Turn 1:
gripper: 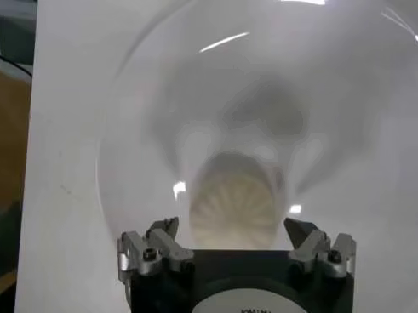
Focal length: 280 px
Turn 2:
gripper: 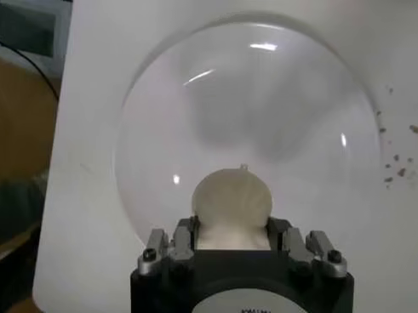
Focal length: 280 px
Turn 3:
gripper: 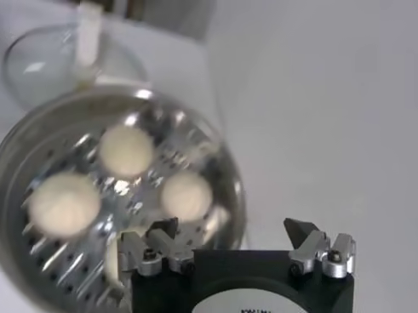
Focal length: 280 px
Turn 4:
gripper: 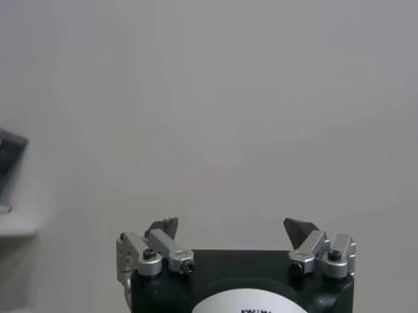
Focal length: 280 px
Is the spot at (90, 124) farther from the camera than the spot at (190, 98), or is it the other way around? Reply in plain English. Comparing how far the spot at (90, 124) and the spot at (190, 98) are from the camera, the farther is the spot at (90, 124).
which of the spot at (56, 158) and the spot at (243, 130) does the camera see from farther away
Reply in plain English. Comparing how far the spot at (56, 158) and the spot at (243, 130) are from the camera, the farther is the spot at (56, 158).
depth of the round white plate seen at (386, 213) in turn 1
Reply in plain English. The distance from the camera to the round white plate seen at (386, 213) in turn 1 is 24 cm.
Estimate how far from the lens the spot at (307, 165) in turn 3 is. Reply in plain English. The estimated depth of the spot at (307, 165) in turn 3 from the camera is 47 cm.
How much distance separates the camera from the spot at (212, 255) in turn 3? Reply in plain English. The scene depth at the spot at (212, 255) in turn 3 is 16 cm.
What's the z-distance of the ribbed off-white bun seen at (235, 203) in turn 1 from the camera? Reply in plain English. Measured from the camera, the ribbed off-white bun seen at (235, 203) in turn 1 is 23 cm away.
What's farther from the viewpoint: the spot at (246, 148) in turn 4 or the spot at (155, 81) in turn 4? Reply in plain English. Comparing how far the spot at (246, 148) in turn 4 and the spot at (155, 81) in turn 4 are from the camera, the farther is the spot at (155, 81) in turn 4.
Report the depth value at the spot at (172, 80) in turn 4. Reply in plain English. The z-distance from the camera to the spot at (172, 80) in turn 4 is 54 cm.
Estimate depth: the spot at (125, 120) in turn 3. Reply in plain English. Measured from the camera, the spot at (125, 120) in turn 3 is 44 cm away.
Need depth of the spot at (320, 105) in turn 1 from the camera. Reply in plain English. The camera is separated from the spot at (320, 105) in turn 1 by 24 cm.
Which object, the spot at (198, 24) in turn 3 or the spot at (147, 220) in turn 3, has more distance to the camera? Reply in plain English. Out of the spot at (198, 24) in turn 3 and the spot at (147, 220) in turn 3, the one further from the camera is the spot at (198, 24) in turn 3.
